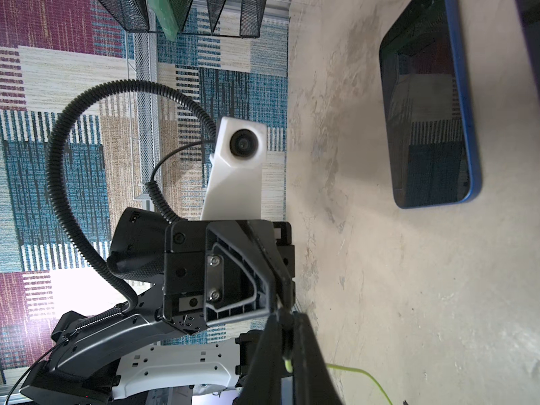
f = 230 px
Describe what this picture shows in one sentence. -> A black and white robot arm with a gripper and a small white camera reaches beside a pale tabletop holding a dark-screened phone, with a colourful patchwork-patterned carpet below.
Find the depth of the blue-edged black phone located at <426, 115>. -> Roughly 16.4 cm
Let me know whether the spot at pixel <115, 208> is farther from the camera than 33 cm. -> Yep
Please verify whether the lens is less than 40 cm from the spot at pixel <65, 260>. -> Nope
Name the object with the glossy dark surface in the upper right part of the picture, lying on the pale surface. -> A phone
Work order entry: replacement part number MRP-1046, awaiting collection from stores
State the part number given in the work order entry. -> The part number is MRP-1046.
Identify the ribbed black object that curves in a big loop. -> It is a flexible corrugated tube, the kind used to protect cables.
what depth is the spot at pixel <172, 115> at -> Roughly 67.0 cm
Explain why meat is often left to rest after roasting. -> Resting helps the meat hold on to its juices, so it stays moist when it is carved.
